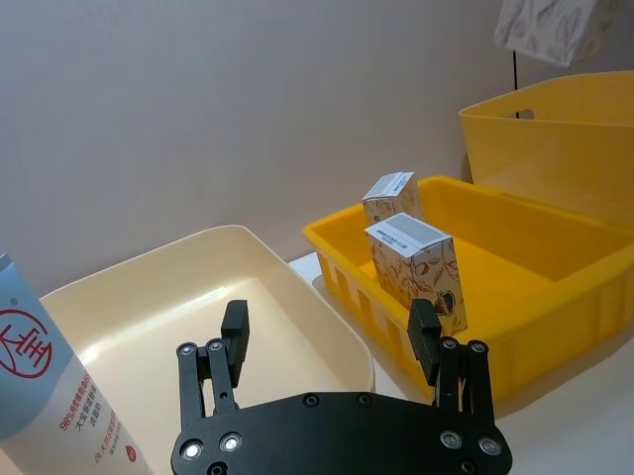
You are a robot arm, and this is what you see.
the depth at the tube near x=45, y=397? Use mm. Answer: From the viewpoint of this photo, the tube near x=45, y=397 is 190 mm away.
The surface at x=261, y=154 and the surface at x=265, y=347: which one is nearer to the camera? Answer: Looking at the surface at x=261, y=154 and the surface at x=265, y=347, what sits nearer the lens is the surface at x=265, y=347.
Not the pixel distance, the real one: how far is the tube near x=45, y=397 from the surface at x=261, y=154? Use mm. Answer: The distance from the tube near x=45, y=397 to the surface at x=261, y=154 is 329 mm.
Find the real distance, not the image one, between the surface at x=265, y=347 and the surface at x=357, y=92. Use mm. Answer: The real-world distance between the surface at x=265, y=347 and the surface at x=357, y=92 is approximately 319 mm.
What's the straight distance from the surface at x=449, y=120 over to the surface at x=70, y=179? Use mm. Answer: The surface at x=449, y=120 and the surface at x=70, y=179 are 471 mm apart.
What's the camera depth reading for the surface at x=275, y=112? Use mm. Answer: The surface at x=275, y=112 appears at a camera distance of 448 mm.
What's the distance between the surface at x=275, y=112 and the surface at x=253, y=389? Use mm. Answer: The distance from the surface at x=275, y=112 to the surface at x=253, y=389 is 299 mm.
